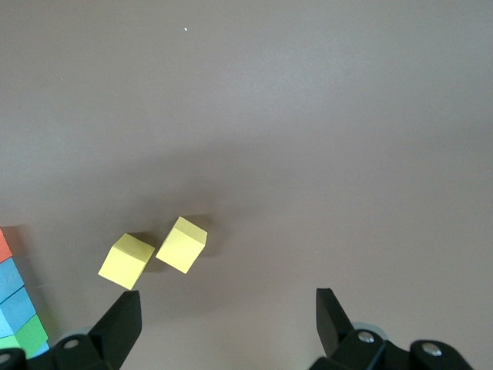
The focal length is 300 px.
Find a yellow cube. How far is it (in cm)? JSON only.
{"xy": [129, 256], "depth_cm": 50.0}
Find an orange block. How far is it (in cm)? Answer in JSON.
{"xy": [5, 253], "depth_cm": 54.7}
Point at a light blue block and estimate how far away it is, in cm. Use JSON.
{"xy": [18, 310], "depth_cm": 55.2}
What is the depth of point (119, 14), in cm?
47.0
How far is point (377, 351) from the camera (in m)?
0.10
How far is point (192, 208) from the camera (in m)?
0.55
